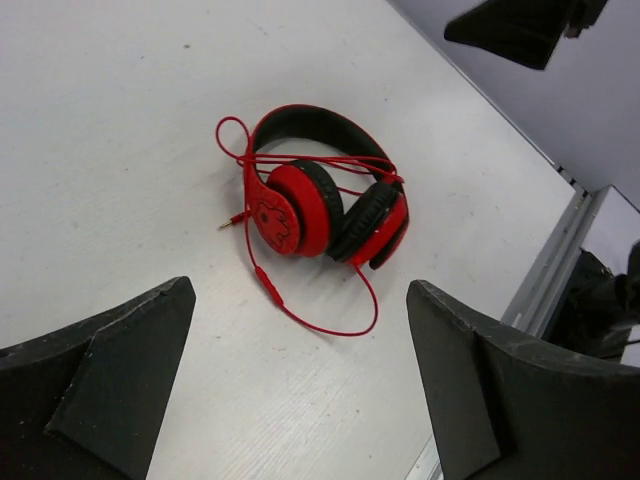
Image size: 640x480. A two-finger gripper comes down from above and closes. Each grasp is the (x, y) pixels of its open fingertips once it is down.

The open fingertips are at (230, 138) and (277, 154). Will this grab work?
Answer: Yes

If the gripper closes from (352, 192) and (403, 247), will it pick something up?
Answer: Yes

